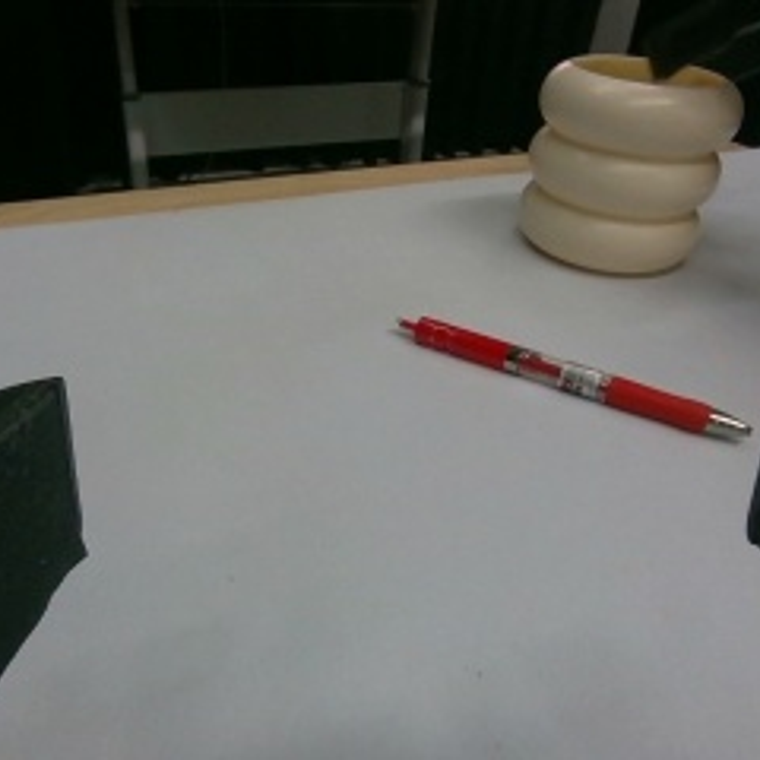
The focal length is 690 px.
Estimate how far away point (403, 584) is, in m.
0.204
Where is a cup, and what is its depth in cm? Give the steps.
Position in the image: (634, 134)
Endpoints: (530, 148), (717, 181)
Size in pixels = sqrt((717 - 530)^2 + (181 - 148)^2) = 190 px
Real size ≈ 10.0 cm
Distance from the camera = focal length * real size / size in pixels = 690 * 10.0 / 190 = 36.3 cm
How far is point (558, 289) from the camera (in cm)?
36.7
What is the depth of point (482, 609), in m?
0.198
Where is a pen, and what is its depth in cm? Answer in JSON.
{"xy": [641, 400], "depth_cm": 27.4}
